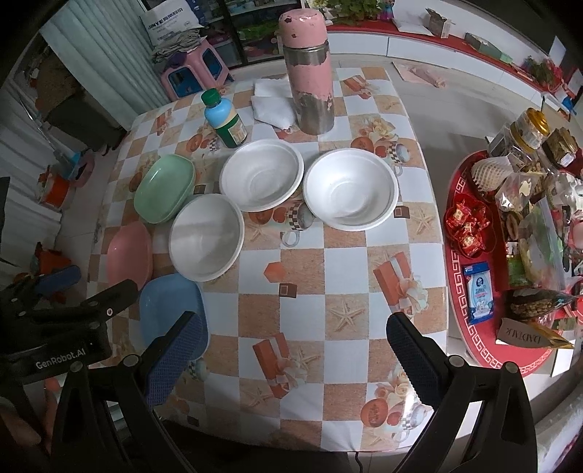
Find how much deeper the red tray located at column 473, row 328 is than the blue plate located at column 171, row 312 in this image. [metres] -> 0.076
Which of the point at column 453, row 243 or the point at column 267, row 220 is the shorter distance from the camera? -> point at column 267, row 220
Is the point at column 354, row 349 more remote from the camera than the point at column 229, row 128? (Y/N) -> N.
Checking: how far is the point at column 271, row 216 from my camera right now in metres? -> 0.338
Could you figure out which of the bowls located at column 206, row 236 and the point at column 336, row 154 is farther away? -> bowls located at column 206, row 236
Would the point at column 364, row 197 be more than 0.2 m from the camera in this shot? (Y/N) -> Y.
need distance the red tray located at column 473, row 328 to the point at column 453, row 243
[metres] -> 0.223
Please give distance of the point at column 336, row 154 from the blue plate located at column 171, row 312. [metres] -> 0.361
